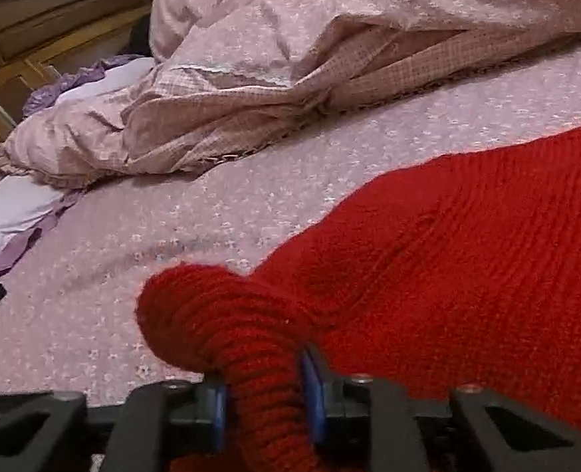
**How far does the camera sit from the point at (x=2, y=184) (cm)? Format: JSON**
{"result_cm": 95.8}

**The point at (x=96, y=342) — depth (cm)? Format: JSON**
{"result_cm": 37.6}

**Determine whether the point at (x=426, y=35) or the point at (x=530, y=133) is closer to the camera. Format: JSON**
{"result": "point at (x=530, y=133)"}

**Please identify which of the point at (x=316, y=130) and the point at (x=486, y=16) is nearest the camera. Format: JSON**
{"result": "point at (x=486, y=16)"}

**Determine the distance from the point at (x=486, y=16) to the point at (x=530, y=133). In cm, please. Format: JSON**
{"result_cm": 19.6}

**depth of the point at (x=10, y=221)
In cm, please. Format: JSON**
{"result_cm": 79.0}

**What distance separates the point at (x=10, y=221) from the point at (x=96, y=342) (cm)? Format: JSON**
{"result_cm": 54.9}

